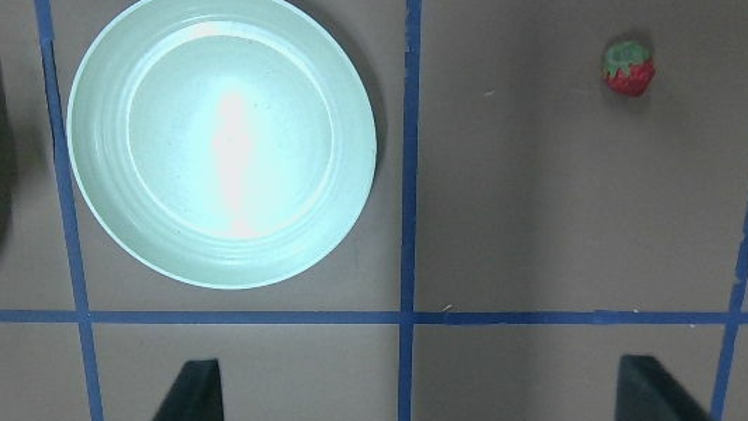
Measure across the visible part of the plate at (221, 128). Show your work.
Real span ≈ 19.5 cm
Edge pixels: (69, 135), (374, 135)
Apparent span = 374 - 69 = 305 px
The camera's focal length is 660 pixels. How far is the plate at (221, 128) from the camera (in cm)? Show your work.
Distance = focal length × real span / apparent span = 660 × 19.5 / 305 = 42.2 cm
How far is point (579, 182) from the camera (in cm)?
45.2
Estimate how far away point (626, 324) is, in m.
0.485
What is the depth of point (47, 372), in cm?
50.2
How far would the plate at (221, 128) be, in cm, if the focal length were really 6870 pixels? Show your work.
Distance = focal length × real span / apparent span = 6870 × 19.5 / 305 = 439.2 cm
